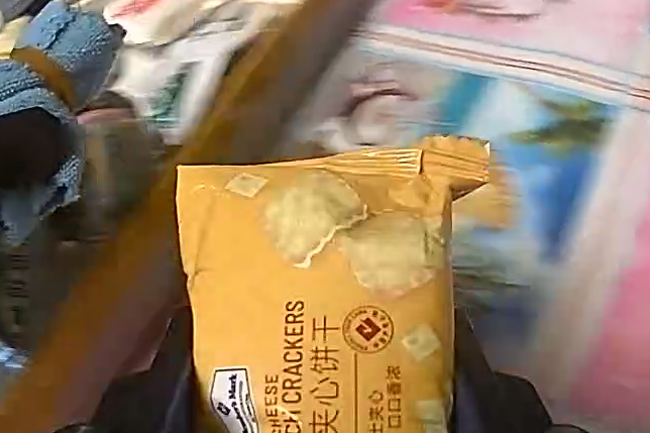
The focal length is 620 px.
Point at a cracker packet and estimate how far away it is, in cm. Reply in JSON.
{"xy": [317, 326], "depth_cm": 9.9}
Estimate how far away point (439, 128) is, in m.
0.26
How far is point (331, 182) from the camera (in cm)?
11.4
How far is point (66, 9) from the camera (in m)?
0.18
